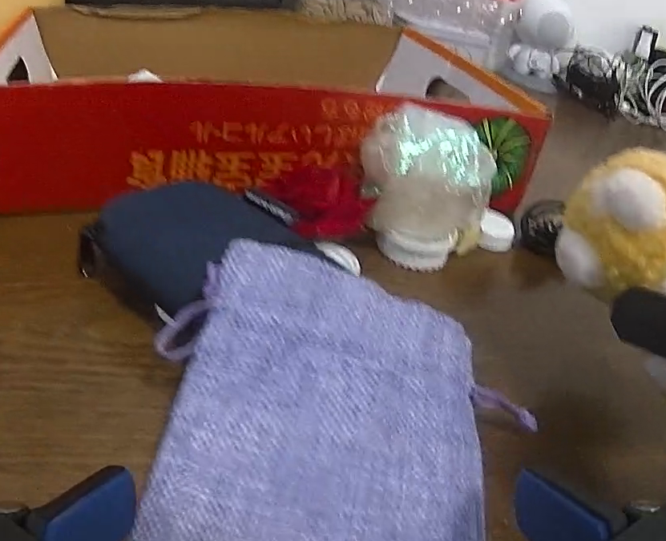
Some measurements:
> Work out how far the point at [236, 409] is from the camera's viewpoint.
approx. 16.6 cm
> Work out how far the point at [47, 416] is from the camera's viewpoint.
approx. 17.9 cm
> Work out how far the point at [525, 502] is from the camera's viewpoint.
approx. 12.8 cm
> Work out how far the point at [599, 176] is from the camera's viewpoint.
approx. 19.5 cm
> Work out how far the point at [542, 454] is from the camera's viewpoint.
approx. 20.4 cm
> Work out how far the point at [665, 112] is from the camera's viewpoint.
approx. 78.4 cm
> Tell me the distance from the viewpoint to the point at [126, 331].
approx. 22.0 cm
